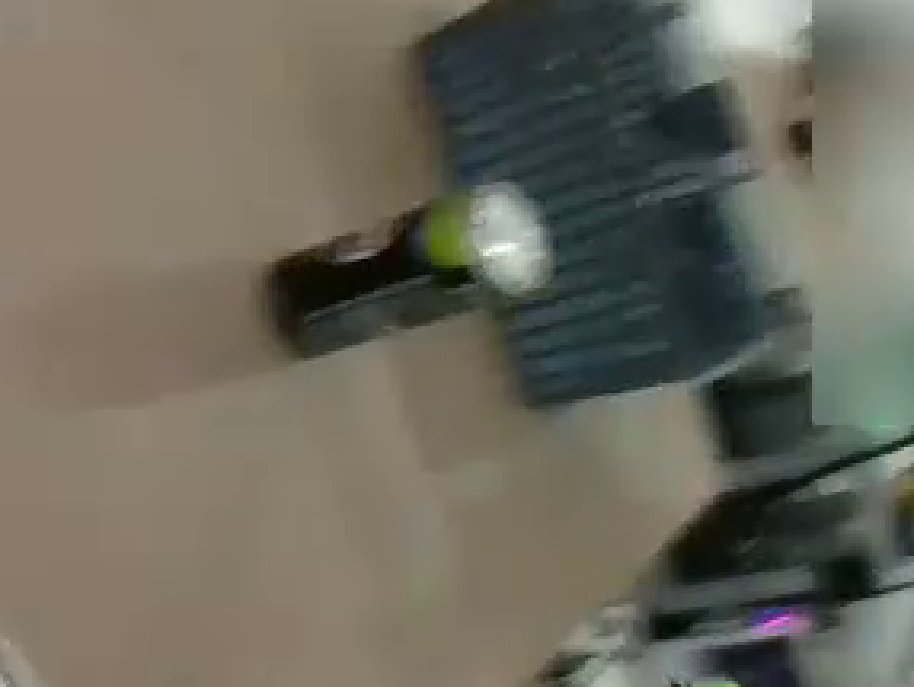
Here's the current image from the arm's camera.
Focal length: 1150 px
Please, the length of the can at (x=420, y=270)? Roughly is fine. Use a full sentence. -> Physically, the can at (x=420, y=270) is about 152 millimetres in length.
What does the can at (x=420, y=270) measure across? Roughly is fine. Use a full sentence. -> The real-world width of the can at (x=420, y=270) is close to 53 millimetres.
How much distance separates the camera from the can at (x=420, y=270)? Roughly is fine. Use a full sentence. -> The can at (x=420, y=270) has a depth from the camera of 535 millimetres.
